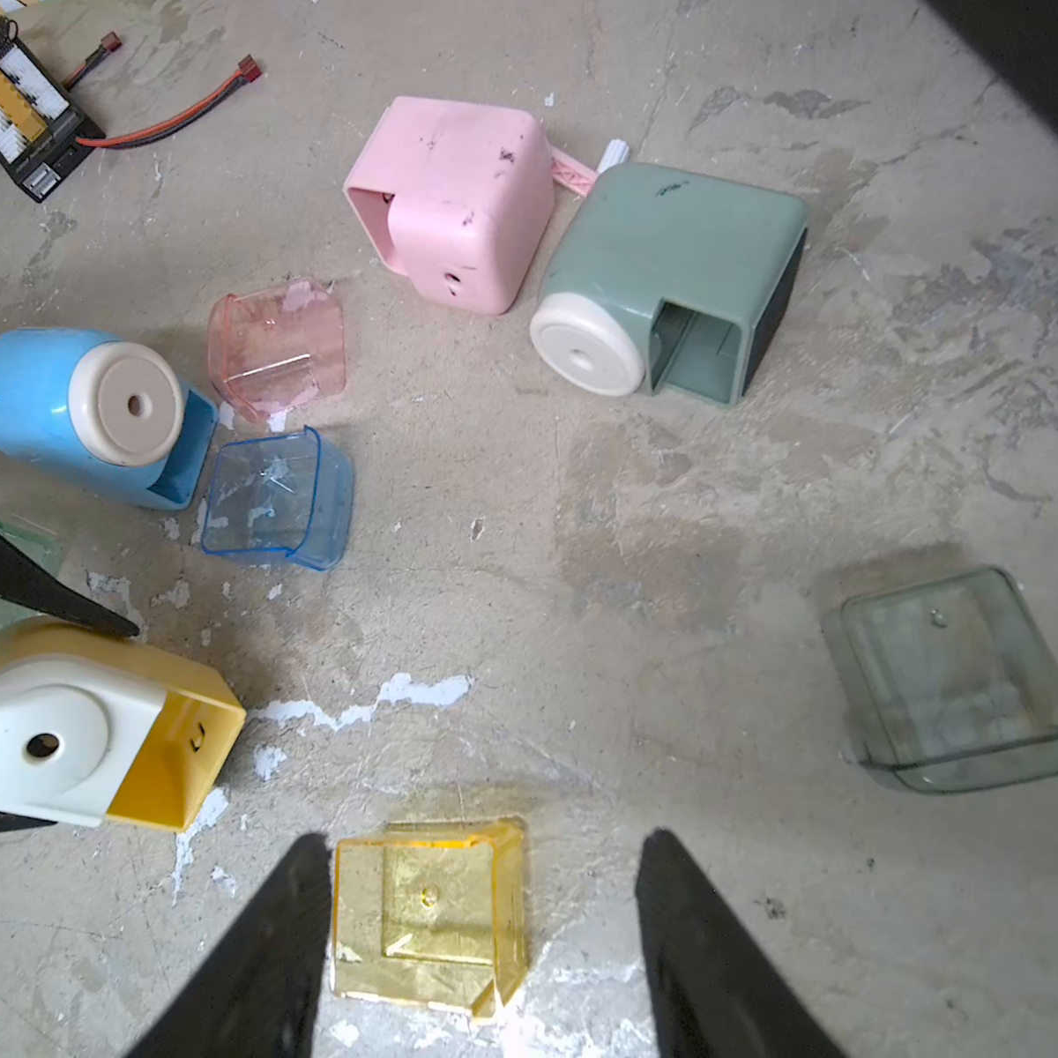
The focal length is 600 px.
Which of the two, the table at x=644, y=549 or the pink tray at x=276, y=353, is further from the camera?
pink tray
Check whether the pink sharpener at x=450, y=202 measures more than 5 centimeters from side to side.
yes
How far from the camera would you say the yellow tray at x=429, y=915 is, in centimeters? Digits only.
21.9
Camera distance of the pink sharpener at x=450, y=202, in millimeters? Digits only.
242
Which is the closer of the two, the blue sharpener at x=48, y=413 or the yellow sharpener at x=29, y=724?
yellow sharpener
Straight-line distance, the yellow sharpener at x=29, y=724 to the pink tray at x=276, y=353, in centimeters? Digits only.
20.1
